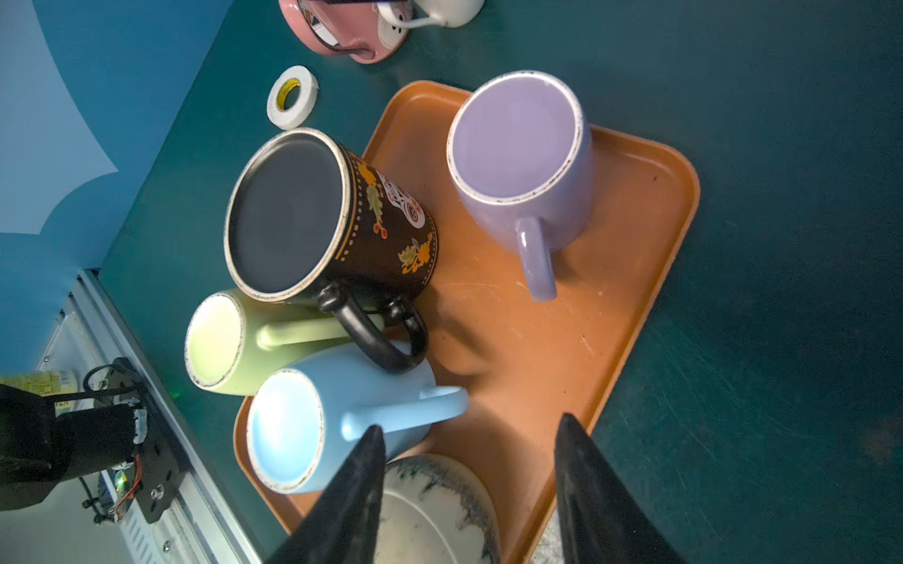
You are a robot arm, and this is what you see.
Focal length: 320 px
> In a camera coordinate system whose z axis points into the scene, would the pink mug @ (336,28) sit at a lower z than the purple mug @ (518,151)?
no
> If the black mug @ (330,239) slides right in the image, does the sideways gap between it and the purple mug @ (518,151) get smaller?
yes
> To have a horizontal scan of the image reach the purple mug @ (518,151) only after the pink mug @ (336,28), should it begin at the left or right edge?
left
> A time-of-flight sensor at the camera times light round trips. Which gives the shorter round trip: the pink mug @ (336,28) or the black mug @ (330,239)?
the black mug
> If you scatter-plot the objects' pixel coordinates on matplotlib's default y-up axes without inverting them, which of the pink mug @ (336,28) or the black mug @ (330,239) is plotted higher?
the black mug
